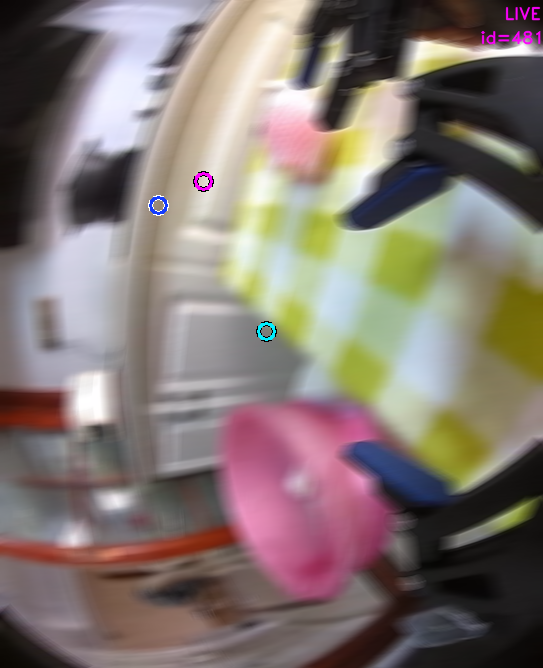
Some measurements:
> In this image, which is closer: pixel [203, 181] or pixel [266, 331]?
Pretty sure it's pixel [203, 181].
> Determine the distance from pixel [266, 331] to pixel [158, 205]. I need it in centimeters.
Approximately 41.8cm.
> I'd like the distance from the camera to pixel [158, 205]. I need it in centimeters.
39.5cm.
